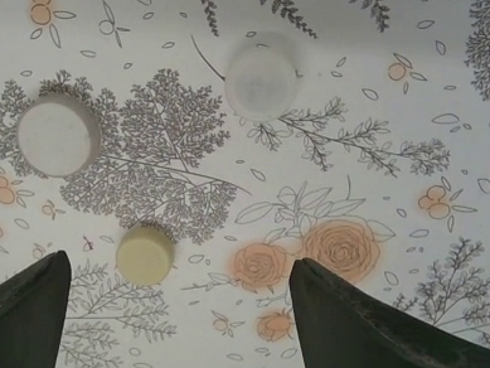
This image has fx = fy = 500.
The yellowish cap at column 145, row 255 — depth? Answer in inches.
10.1 inches
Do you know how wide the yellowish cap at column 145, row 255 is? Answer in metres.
0.030 metres
